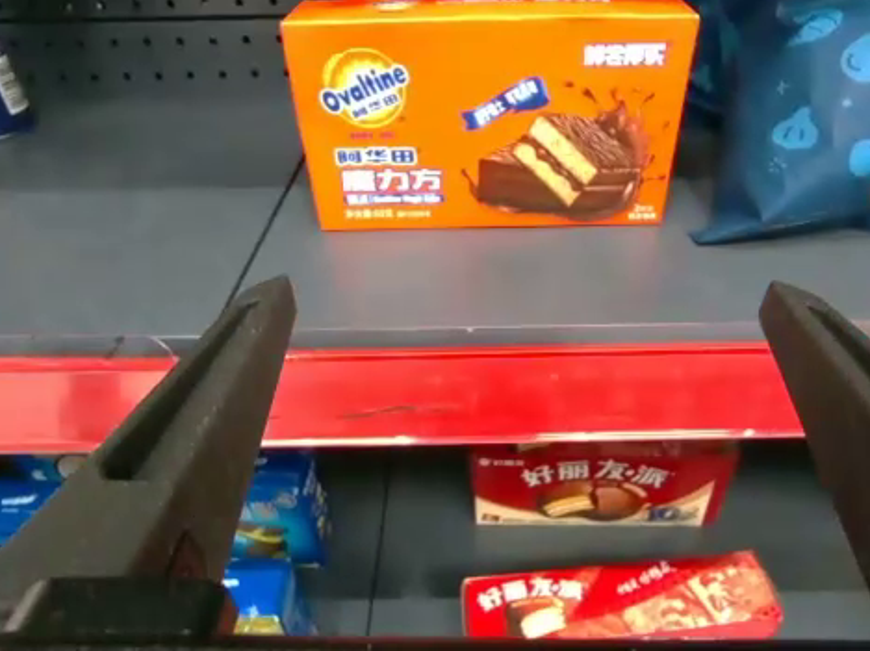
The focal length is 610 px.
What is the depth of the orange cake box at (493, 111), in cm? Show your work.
Actual size ≈ 17.5 cm
Edge pixels: (297, 115), (681, 109)
Apparent size = √((681 - 297)² + (115 - 109)²) = 384 px
Distance = focal length × actual size / apparent size = 610 × 17.5 / 384 = 27.8 cm
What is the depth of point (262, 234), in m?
0.310
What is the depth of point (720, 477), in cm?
60.0
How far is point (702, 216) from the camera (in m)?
0.318
